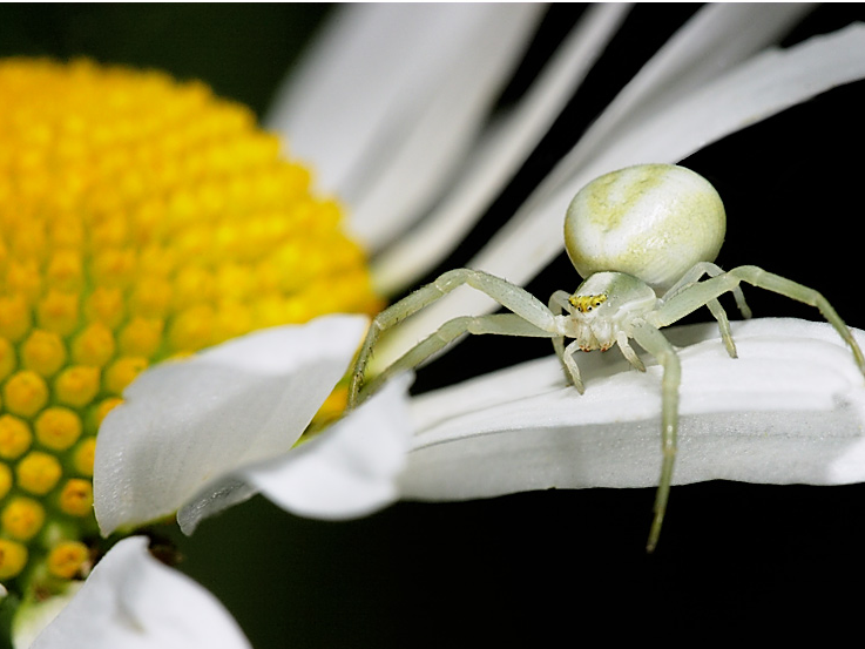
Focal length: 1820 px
1. What would you say the width of the white crab spider is?
around 0.018 metres
2. Depth to the curved white petal located at (718, 418), please.
around 0.067 metres
3. how far is it the white crab spider located at (616, 291) to the curved white petal located at (718, 418)
around 0.007 metres
4. What depth does the camera see the white crab spider at?
around 0.071 metres
